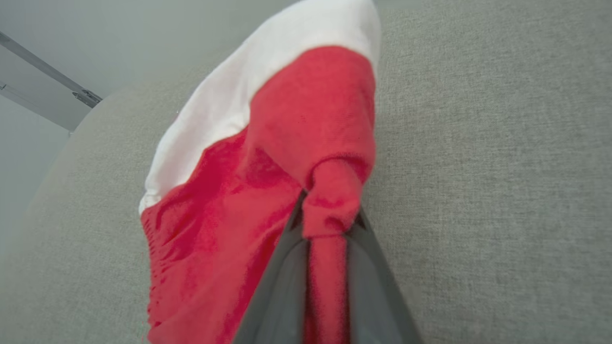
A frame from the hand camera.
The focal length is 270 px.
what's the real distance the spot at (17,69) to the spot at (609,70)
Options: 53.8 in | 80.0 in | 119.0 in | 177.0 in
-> 53.8 in
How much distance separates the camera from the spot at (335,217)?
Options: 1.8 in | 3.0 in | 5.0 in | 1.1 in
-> 3.0 in
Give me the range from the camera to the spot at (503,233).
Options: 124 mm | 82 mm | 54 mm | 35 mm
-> 124 mm
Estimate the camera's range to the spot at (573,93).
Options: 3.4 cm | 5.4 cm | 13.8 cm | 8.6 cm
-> 13.8 cm
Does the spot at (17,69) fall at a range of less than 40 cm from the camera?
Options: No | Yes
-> No
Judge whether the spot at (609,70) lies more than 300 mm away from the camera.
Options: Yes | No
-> No
